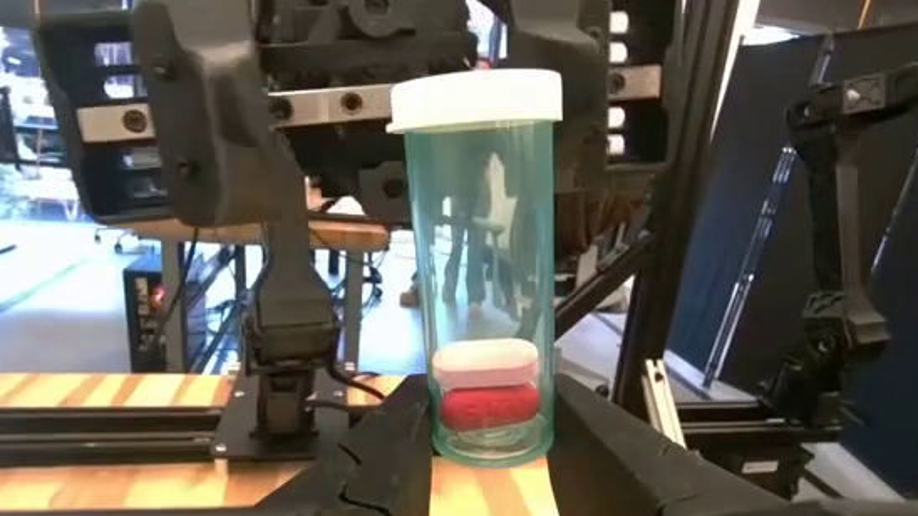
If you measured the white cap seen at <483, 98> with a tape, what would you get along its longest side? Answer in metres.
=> around 0.03 m
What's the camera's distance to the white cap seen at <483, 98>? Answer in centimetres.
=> around 8 cm
